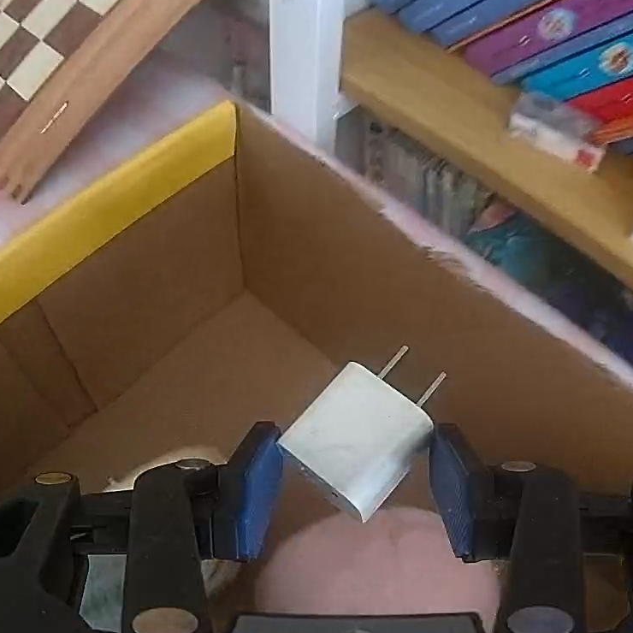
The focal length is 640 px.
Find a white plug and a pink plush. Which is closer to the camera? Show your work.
White plug: at (361, 433), depth ≈ 13.6 cm
Pink plush: at (394, 564), depth ≈ 17.7 cm
Comparison: 13.6 < 17.7
Closer: white plug
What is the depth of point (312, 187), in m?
0.22
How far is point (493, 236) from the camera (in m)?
0.40
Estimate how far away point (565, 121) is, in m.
0.33
